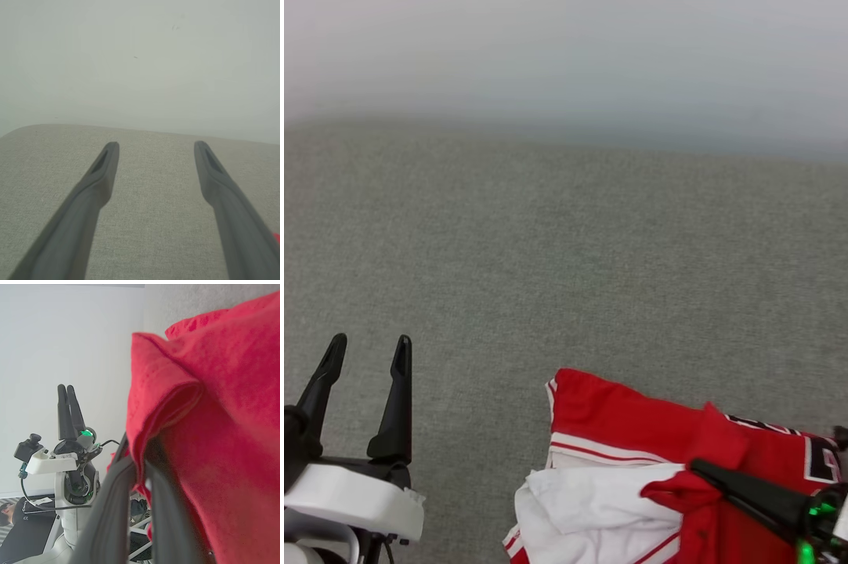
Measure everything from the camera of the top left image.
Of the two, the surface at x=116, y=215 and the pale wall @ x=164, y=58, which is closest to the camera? surface at x=116, y=215
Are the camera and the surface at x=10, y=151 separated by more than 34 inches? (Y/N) N
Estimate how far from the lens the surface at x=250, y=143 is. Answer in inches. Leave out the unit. 18.5
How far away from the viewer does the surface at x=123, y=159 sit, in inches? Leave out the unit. 15.4
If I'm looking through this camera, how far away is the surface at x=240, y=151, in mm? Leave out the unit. 431
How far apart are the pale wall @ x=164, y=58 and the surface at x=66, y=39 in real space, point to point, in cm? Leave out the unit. 30.1
